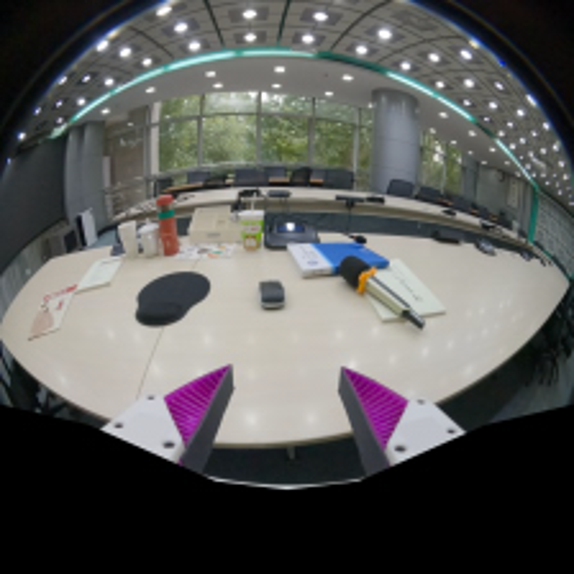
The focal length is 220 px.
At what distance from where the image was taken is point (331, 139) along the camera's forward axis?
187.66 inches

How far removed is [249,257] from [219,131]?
16.916 feet

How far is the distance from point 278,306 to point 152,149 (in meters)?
5.857

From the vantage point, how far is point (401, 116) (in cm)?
284.1

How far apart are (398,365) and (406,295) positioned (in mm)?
243

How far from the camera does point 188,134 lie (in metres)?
4.011

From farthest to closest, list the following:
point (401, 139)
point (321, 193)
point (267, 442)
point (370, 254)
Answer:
point (401, 139), point (321, 193), point (370, 254), point (267, 442)

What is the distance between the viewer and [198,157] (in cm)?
439.2

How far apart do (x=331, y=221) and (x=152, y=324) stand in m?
2.166

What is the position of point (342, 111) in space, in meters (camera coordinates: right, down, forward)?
(1.416, -4.529, 4.335)

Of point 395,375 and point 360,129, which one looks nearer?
point 395,375

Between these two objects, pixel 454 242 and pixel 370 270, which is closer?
pixel 370 270

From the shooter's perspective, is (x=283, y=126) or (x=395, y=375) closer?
(x=395, y=375)

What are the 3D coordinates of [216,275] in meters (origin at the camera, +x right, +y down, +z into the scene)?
(-0.203, -0.031, 0.622)

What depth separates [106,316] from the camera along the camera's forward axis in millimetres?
426

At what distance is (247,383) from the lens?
0.324 meters

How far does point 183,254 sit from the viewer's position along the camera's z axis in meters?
0.749

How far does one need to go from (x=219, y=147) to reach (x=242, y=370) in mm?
5505

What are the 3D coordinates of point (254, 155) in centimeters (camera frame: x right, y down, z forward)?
(-77.4, -313.6, 466.9)

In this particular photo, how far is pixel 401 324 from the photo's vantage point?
0.454 meters

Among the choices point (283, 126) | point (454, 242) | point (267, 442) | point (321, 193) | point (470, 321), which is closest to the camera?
point (267, 442)

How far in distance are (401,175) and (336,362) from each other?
424.0 cm

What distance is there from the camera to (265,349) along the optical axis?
1.276 feet
